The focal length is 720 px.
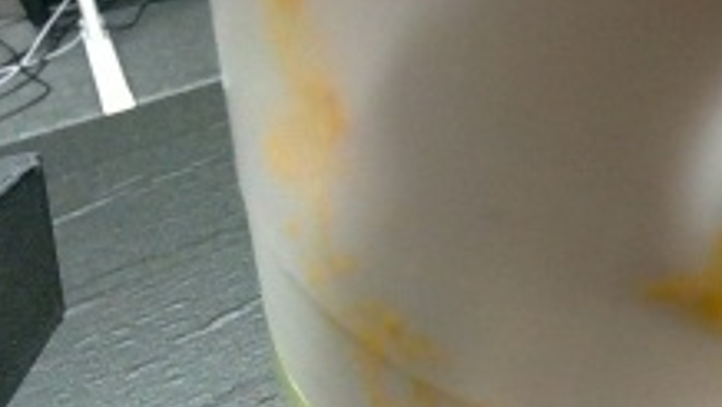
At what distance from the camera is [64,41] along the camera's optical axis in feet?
7.133

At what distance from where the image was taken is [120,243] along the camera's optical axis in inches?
18.32

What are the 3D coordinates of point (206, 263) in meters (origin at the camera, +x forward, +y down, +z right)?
(0.448, 0.037, -0.096)

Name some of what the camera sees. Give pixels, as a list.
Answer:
- container (637,160)

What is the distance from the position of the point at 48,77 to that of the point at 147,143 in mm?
1685

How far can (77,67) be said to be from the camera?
205.7 centimetres

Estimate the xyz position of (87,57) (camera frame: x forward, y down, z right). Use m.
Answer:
(2.097, -0.433, -0.811)

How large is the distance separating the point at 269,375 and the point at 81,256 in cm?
16.1

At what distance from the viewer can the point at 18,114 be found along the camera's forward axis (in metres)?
1.890

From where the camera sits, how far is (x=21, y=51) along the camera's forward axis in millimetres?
2137

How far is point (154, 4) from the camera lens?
2354 millimetres

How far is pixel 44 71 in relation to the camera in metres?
2.049

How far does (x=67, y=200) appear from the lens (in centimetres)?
49.9
